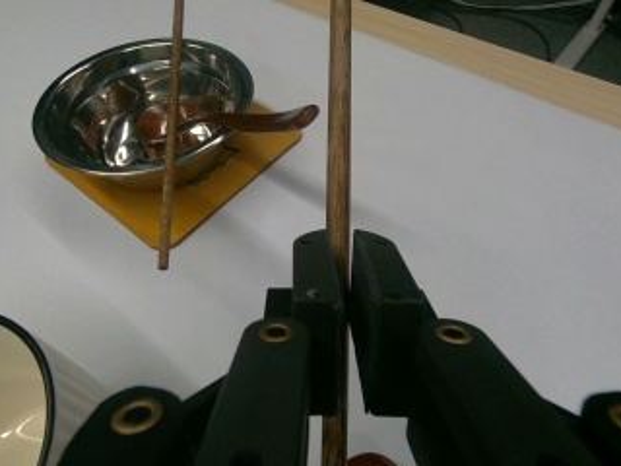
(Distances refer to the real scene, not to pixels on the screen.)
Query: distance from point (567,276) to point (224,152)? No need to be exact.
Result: Around 232 millimeters
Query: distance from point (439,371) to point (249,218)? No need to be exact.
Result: Around 219 millimeters
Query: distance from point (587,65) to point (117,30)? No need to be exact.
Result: Around 1768 millimeters
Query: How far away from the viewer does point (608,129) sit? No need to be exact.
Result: Around 320 millimeters
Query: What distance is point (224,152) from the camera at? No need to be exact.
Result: Around 301 millimeters
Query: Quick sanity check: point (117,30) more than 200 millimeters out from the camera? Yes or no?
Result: Yes
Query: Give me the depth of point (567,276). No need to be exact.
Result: Around 246 millimeters
